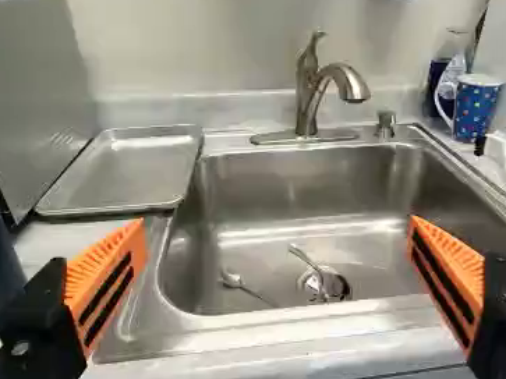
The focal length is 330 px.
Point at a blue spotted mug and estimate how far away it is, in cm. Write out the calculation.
Position in the image: (477, 92)
Edge pixels: (453, 136), (474, 74)
Size in the image = sqrt((474 - 453)^2 + (136 - 74)^2) = 65 px
Physical size ≈ 14.6 cm
Depth = focal length * physical size / size in the image = 330 * 14.6 / 65 = 74.1 cm
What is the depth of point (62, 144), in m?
0.613
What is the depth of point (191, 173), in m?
0.650
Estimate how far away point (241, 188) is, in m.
0.776
